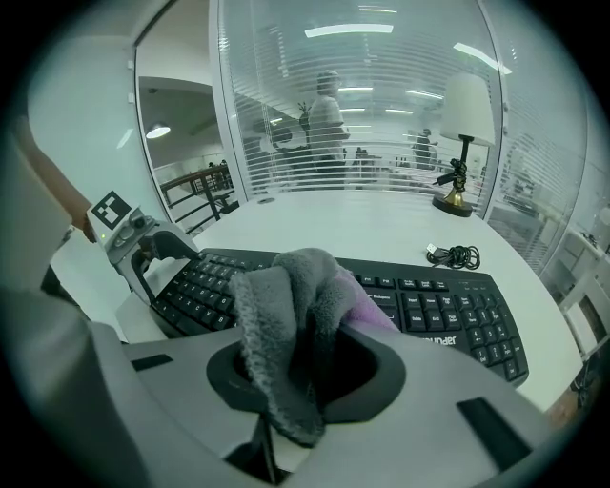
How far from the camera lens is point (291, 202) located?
17.53 inches

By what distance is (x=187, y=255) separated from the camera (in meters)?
0.222

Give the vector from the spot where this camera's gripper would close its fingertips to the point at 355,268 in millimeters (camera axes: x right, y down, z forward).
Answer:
(61, -28, 48)

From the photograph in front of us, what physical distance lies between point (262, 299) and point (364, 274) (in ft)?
0.368

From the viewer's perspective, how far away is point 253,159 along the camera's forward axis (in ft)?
1.748

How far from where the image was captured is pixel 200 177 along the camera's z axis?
144.5 centimetres

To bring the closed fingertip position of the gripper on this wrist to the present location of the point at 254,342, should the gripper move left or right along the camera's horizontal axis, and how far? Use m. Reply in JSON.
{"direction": "left", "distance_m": 0.020}

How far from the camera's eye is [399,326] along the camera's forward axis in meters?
0.098

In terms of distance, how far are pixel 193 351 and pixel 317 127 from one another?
0.602m

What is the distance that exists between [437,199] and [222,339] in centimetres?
54.1

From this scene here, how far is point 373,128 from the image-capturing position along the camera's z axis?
37.8 cm

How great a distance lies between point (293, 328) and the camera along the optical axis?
7.4 cm

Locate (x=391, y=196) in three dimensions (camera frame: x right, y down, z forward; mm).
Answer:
(274, -161, 420)

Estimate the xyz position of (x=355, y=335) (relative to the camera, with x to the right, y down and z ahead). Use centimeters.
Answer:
(2.6, 5.0, 7.0)

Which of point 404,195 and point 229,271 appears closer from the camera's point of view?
point 229,271

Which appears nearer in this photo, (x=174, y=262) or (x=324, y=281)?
(x=324, y=281)

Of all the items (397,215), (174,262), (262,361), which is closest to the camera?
(262,361)

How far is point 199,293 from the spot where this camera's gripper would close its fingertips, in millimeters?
129

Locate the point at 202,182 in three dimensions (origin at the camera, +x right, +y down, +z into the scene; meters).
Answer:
(-1.327, -0.800, 1.494)

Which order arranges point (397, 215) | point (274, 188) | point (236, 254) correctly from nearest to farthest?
point (236, 254), point (397, 215), point (274, 188)

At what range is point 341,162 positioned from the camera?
468 mm

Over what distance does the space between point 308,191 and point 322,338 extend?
541 millimetres

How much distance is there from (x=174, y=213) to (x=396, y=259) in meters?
2.544

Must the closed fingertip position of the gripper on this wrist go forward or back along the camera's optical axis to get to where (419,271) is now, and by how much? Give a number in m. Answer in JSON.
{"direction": "forward", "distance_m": 0.030}

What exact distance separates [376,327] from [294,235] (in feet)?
0.710

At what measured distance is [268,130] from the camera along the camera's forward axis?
0.456 meters

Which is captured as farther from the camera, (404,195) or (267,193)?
(267,193)
